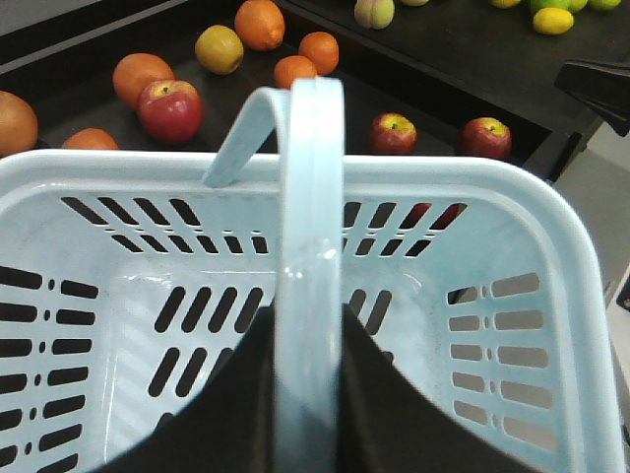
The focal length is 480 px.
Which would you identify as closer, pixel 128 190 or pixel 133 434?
pixel 128 190

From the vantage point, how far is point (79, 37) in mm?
806

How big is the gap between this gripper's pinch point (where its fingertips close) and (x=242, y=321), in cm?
21.7

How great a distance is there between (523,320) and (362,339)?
177mm

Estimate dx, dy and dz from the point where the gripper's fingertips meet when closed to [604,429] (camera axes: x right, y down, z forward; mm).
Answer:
(106, 45, 53)

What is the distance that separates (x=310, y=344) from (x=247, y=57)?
2.954ft

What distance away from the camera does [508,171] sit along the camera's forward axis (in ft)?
0.691

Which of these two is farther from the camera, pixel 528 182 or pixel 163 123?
pixel 163 123

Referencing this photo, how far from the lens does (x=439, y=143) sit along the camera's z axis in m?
0.788

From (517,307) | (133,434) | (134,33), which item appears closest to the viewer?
(517,307)

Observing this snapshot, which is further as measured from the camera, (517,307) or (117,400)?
(117,400)

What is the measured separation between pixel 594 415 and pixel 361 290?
166mm

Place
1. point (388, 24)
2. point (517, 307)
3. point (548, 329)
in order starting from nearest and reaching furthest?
point (548, 329) < point (517, 307) < point (388, 24)

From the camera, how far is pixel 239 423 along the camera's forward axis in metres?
0.072

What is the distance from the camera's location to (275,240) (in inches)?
11.48

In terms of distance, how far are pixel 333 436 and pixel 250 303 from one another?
0.264m

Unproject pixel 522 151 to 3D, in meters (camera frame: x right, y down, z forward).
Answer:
(0.337, -0.102, 0.757)

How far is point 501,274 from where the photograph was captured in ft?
0.825

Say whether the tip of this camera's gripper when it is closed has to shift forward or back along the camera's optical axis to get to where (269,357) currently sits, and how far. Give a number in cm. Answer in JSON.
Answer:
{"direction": "back", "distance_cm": 2.5}

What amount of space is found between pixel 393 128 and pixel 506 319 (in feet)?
1.542

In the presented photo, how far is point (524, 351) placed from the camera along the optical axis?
0.240 metres

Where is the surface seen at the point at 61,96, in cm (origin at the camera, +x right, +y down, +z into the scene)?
(-40.3, -20.1, 81.0)

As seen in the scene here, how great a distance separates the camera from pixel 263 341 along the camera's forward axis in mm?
100

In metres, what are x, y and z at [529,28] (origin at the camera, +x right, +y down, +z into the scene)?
(0.482, -0.407, 1.053)

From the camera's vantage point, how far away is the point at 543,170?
660mm

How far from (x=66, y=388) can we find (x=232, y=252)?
0.122 metres

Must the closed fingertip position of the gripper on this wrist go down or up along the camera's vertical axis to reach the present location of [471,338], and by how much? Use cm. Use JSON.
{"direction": "down", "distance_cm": 4.0}
